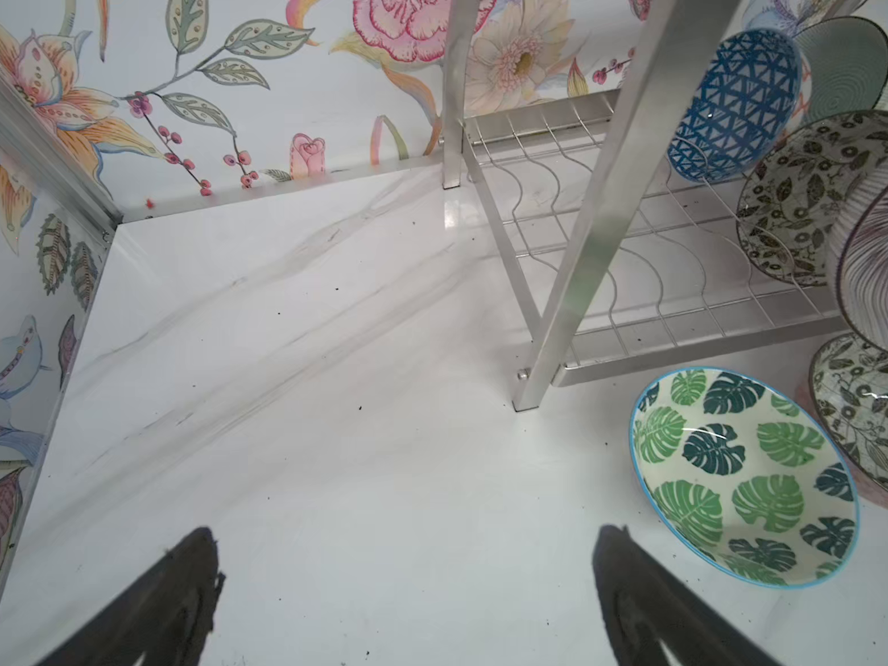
To find the dish rack at column 599, row 278 in a copy of this photo rotated 180 degrees, should you look on the right or left?
Left.
Taking x to grow rightward, would the offset dx = x_object - x_centre for the round floral ceramic bowl at column 739, row 465 be negative or positive?
Positive.
